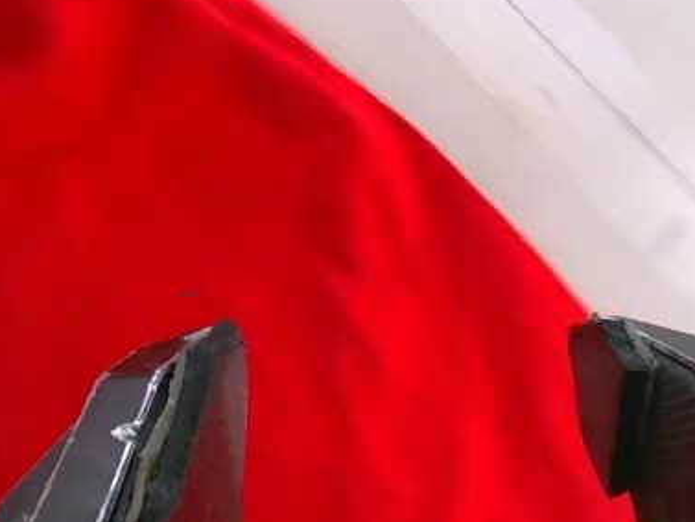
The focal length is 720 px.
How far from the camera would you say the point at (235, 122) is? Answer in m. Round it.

0.18 metres

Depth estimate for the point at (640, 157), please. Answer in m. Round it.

0.22 metres

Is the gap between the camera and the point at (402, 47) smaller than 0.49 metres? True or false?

true

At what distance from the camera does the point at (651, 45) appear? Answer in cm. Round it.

24 centimetres

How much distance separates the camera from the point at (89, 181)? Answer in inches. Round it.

7 inches

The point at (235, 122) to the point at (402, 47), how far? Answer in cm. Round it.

6 centimetres

